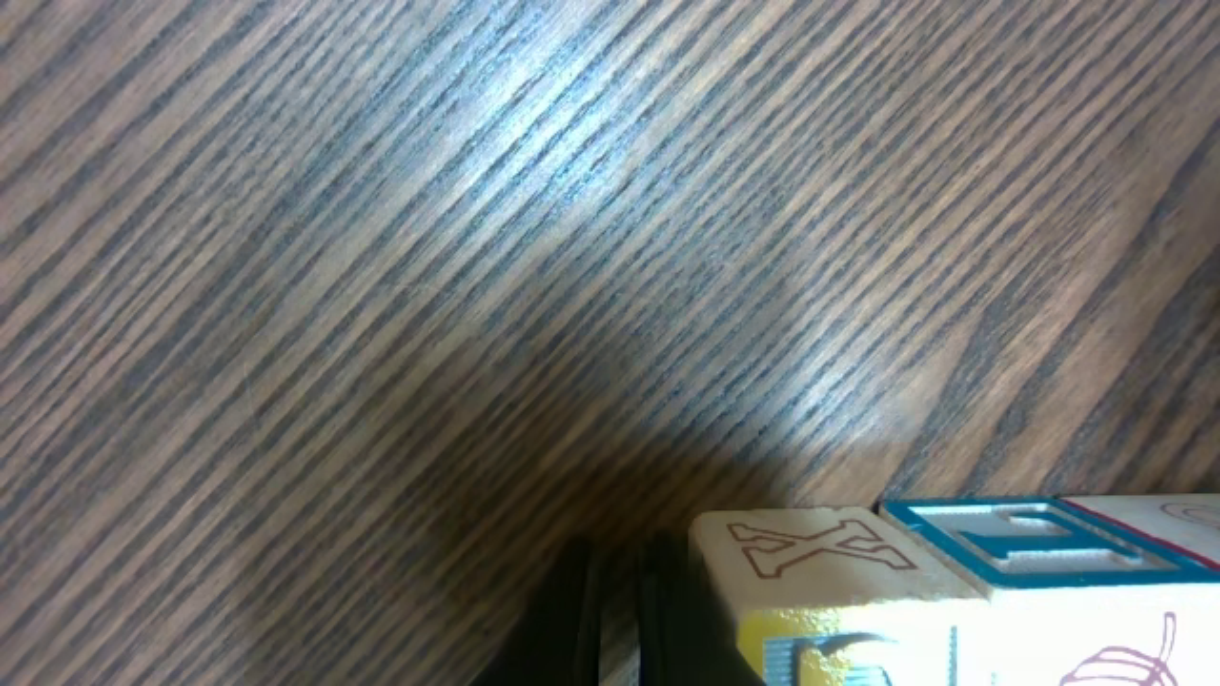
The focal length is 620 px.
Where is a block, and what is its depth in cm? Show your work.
Location: (853, 612)
Opposite edges: (719, 596), (978, 596)
Size in the image = 978 - 719 = 259 px
Physical size ~ 3.0 cm
Distance from the camera = focal length * physical size / size in the image = 620 * 3.0 / 259 = 7.2 cm
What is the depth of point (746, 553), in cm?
8.4
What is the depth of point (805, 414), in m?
0.096
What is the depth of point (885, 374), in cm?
9.6
